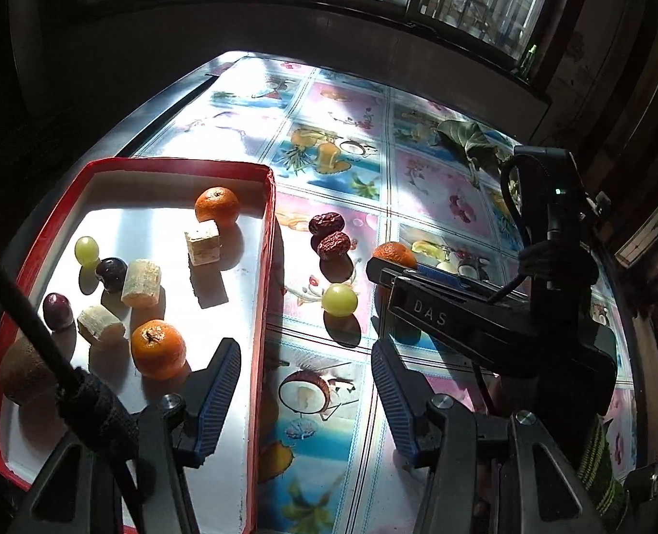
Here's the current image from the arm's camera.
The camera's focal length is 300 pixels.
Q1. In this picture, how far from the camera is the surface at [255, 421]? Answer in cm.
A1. 14.2 centimeters

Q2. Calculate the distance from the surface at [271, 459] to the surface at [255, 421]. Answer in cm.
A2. 3.8 centimeters

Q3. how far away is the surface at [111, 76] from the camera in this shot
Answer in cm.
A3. 100.0 centimeters

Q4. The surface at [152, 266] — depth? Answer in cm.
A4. 18.2 centimeters

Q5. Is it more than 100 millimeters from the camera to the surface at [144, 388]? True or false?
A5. True

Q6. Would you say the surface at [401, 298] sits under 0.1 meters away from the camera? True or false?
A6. False

